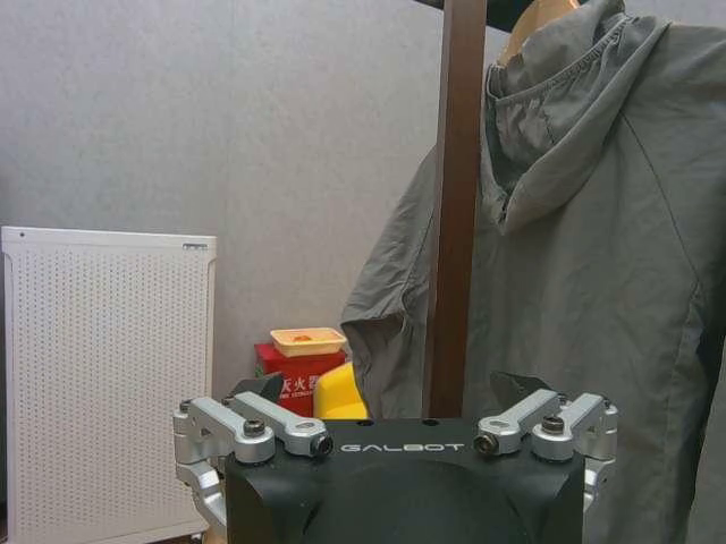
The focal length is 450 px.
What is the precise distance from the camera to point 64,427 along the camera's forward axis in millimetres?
1132

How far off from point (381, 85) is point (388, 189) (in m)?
0.446

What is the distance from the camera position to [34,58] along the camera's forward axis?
1407mm

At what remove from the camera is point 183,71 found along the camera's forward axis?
5.209 feet

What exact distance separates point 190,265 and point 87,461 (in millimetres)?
578

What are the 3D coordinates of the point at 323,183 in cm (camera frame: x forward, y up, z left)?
(186.2, 39.8, 17.0)

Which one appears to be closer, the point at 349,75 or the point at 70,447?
the point at 70,447

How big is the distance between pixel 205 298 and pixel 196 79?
87.9 centimetres

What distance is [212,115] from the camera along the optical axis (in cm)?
164.2

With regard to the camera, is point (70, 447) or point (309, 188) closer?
point (70, 447)

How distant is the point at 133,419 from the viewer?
119.9 cm

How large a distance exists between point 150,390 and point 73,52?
1.130 m

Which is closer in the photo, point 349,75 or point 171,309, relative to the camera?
point 171,309

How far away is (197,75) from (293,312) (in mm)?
960

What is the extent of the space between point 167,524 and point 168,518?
0.016 m

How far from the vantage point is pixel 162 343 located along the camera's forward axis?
3.956 ft

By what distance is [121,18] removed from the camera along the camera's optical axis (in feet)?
4.897

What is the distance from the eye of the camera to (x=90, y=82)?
1474 millimetres

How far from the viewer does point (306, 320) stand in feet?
6.163

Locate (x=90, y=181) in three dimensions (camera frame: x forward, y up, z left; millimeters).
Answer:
(1507, 329, 930)

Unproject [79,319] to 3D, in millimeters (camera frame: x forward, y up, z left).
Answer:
(1117, -101, 715)
